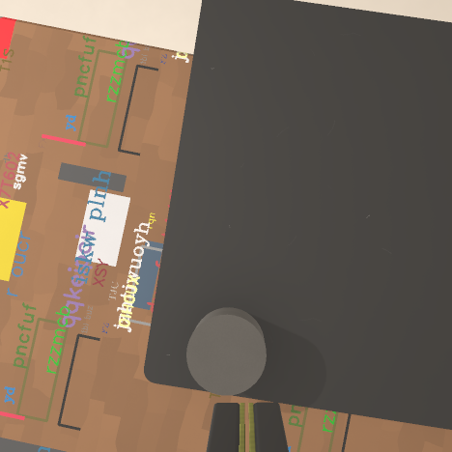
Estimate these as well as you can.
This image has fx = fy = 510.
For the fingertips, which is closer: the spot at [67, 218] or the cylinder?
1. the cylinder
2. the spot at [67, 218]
1. the cylinder
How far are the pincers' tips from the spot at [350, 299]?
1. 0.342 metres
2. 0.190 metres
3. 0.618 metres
2. 0.190 metres
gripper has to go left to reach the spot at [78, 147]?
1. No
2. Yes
2. Yes
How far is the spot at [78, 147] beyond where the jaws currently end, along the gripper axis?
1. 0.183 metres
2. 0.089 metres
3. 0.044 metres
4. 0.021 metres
1. 0.183 metres
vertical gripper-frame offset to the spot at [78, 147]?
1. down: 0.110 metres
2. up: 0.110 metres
2. up: 0.110 metres
